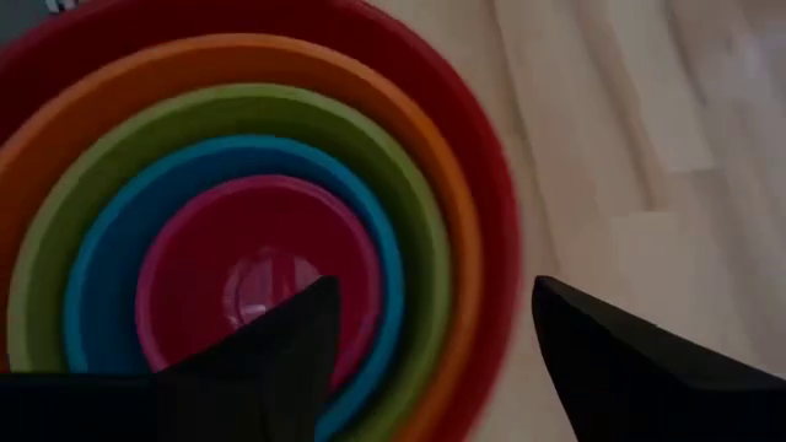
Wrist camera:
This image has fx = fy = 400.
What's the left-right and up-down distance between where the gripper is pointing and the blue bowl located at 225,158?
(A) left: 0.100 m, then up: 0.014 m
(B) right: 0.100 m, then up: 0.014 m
A
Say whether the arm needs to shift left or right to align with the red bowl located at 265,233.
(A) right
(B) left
B
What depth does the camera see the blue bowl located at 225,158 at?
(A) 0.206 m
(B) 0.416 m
A
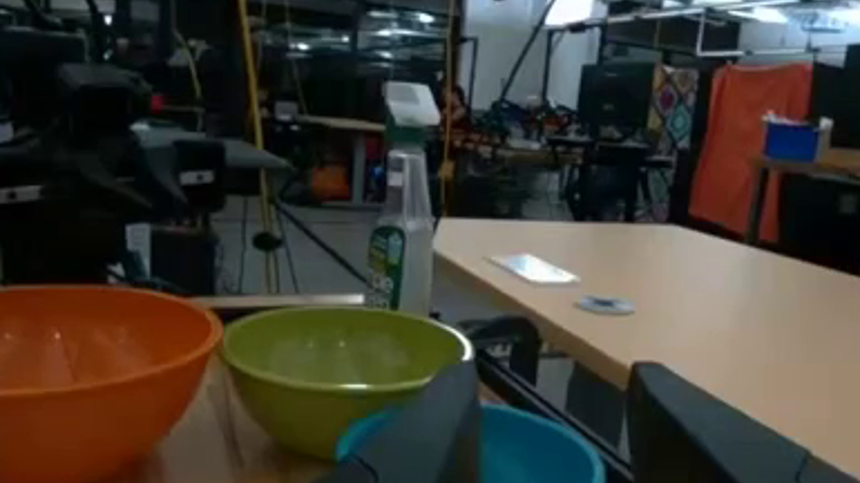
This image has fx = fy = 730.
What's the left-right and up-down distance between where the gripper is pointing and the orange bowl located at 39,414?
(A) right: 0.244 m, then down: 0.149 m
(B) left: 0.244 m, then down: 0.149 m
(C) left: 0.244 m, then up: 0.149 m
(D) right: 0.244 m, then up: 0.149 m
B
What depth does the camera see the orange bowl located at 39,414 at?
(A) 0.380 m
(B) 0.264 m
A
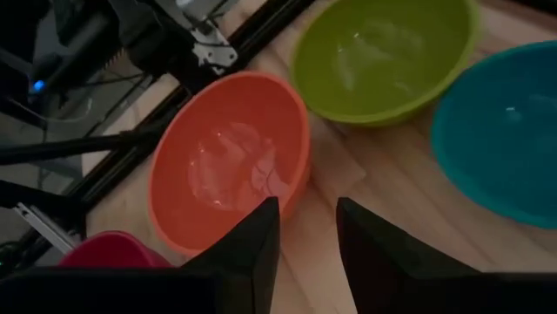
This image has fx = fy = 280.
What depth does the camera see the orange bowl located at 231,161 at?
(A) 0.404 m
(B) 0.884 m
A
